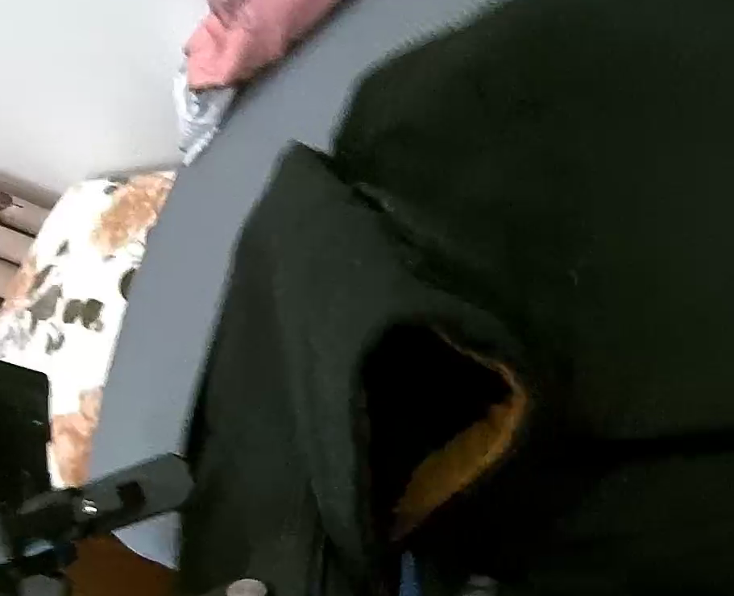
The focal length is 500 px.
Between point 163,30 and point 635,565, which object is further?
point 163,30

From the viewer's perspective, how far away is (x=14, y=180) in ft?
3.161

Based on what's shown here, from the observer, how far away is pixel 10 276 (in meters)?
0.919

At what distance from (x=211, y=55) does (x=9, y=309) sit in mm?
586

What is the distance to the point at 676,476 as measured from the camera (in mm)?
92

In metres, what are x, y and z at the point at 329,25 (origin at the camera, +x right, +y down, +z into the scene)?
(-0.036, -0.279, 0.450)

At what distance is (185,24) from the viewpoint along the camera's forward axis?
24.84 inches

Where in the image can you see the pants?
[723, 209]

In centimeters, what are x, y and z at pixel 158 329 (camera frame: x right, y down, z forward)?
(-22.0, 2.9, 49.2)

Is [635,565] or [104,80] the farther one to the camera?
[104,80]

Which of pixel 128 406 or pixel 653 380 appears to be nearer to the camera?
pixel 653 380

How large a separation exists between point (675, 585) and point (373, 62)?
0.343 m

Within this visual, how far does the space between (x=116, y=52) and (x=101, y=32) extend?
0.157 ft

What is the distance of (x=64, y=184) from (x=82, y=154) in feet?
0.451

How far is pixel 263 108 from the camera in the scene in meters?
0.502

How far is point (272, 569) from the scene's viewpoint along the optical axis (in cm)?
8.6

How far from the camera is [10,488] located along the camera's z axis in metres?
0.180

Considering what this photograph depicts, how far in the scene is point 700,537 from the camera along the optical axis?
3.21 inches
